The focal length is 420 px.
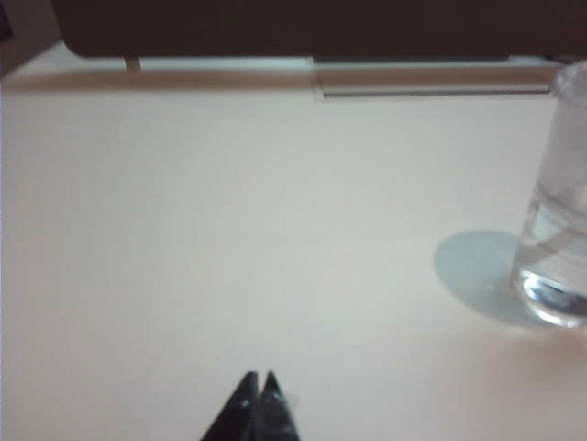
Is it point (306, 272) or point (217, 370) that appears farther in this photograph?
point (306, 272)

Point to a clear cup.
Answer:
[559,212]

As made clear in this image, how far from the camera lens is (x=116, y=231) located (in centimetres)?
36.2

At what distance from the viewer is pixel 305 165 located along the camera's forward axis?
460mm

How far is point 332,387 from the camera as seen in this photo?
0.801 feet

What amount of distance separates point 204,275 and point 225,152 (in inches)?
8.04

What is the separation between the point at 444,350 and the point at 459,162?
0.868 ft

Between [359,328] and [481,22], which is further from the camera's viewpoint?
[481,22]

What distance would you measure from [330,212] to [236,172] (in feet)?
0.40

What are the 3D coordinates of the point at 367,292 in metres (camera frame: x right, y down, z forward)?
(0.048, 0.052, 0.305)

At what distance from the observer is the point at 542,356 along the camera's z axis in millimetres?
262

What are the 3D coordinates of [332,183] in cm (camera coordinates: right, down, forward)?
(3.2, -3.9, 42.9)

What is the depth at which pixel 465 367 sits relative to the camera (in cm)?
25.5

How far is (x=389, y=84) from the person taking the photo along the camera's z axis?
677 millimetres

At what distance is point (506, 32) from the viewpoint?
0.71 m

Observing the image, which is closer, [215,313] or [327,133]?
[215,313]

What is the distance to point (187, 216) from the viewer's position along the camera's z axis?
380mm

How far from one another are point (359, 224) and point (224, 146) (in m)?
0.21
